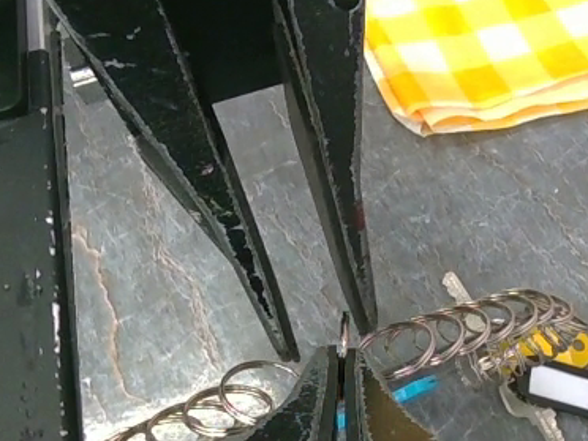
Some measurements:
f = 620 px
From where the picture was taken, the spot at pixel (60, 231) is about 33.4 centimeters away.
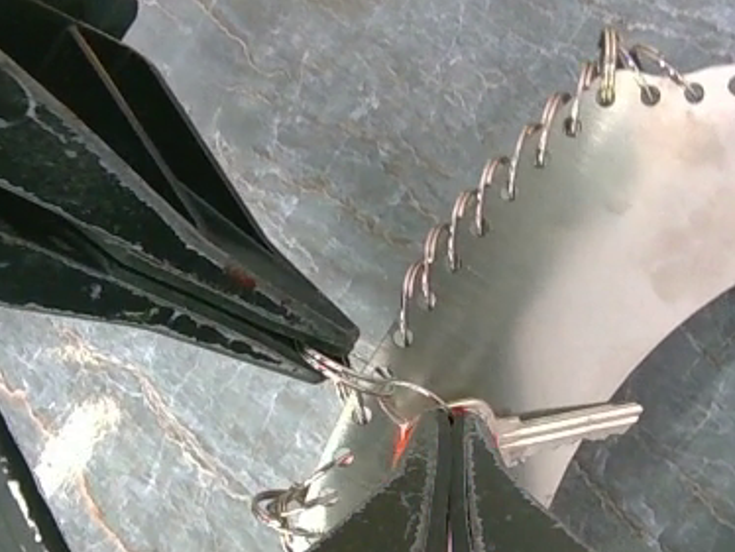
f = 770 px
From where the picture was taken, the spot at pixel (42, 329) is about 29.7 centimeters away.
